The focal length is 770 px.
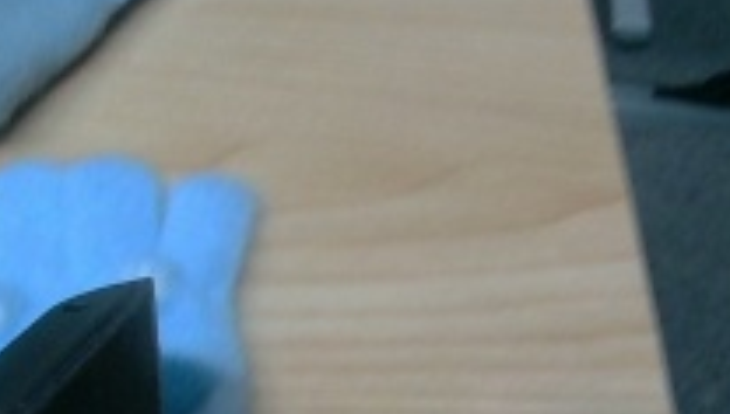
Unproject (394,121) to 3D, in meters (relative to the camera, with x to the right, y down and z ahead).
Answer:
(0.008, -0.022, 0.199)

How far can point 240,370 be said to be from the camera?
5.15 inches

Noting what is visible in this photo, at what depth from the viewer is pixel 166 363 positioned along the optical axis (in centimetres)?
12.8

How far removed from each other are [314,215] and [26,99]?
0.085 m

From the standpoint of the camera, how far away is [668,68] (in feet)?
4.372

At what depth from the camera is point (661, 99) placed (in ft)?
4.318

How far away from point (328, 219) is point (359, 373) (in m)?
0.042

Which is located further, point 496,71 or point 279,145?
point 496,71

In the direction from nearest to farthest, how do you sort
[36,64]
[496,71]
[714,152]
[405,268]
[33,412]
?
[33,412], [405,268], [36,64], [496,71], [714,152]

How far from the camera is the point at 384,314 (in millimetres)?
152

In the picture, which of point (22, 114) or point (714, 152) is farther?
point (714, 152)

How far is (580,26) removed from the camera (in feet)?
0.784

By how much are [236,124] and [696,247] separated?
99.6 centimetres

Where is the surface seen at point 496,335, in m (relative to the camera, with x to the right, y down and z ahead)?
(0.026, 0.025, 0.149)

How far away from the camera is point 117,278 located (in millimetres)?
145

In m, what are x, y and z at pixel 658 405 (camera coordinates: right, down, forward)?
(0.055, 0.037, 0.138)

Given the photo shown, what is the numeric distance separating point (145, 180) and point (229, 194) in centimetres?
1.9

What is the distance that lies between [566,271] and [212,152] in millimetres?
88

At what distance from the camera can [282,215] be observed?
171 millimetres

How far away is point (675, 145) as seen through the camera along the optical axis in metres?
1.224

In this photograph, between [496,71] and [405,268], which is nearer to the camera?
[405,268]

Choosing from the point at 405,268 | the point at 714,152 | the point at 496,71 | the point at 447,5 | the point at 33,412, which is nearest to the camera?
the point at 33,412
